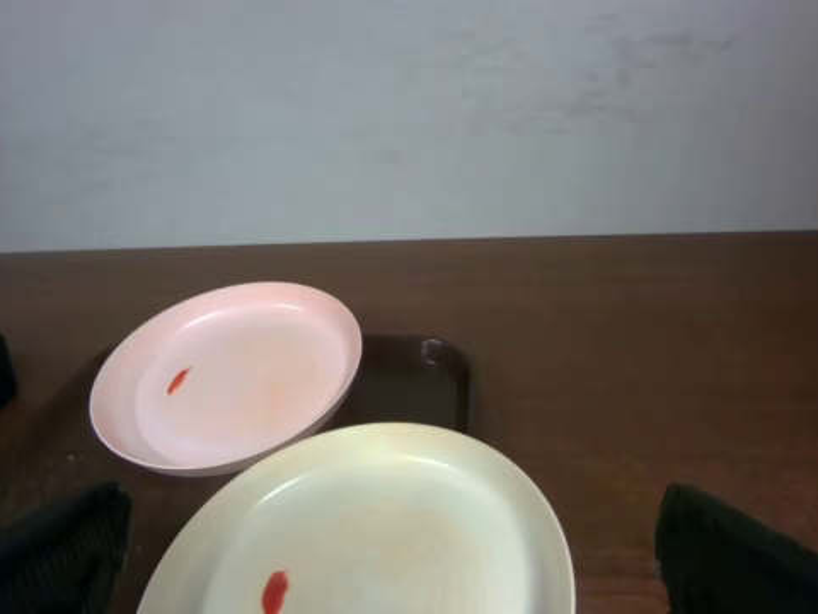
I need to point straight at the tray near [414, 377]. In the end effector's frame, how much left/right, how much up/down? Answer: right 17 mm / down 146 mm
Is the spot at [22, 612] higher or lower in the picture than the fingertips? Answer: lower
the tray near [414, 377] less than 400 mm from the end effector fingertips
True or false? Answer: true
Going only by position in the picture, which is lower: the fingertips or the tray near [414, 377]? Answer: the fingertips
